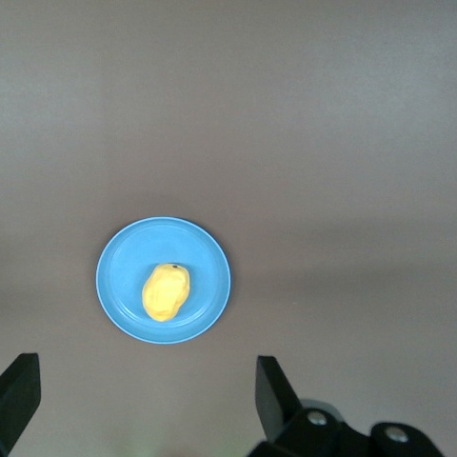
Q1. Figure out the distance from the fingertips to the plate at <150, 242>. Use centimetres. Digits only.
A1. 38.6

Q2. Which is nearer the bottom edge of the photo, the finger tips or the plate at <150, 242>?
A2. the finger tips

